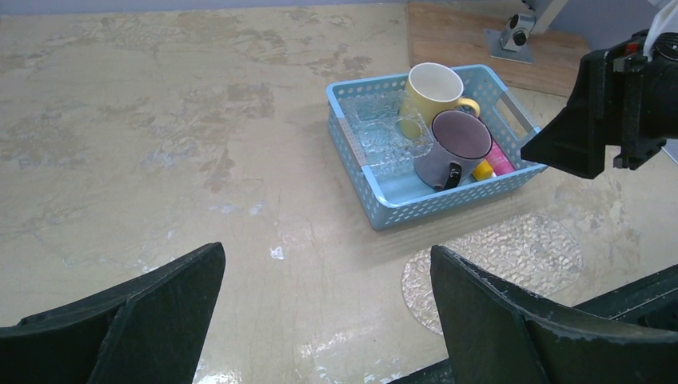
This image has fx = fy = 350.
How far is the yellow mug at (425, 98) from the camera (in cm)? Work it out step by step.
True span: about 9.5 cm
Opposite edges: (400, 107), (463, 85)
Span in pixels = sqrt((463 - 400)^2 + (107 - 85)^2) = 67 px
Distance from the camera = focal length * true span / span in pixels = 350 * 9.5 / 67 = 49.6 cm
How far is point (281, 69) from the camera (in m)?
0.610
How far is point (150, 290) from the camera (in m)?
0.091
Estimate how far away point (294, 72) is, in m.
0.611
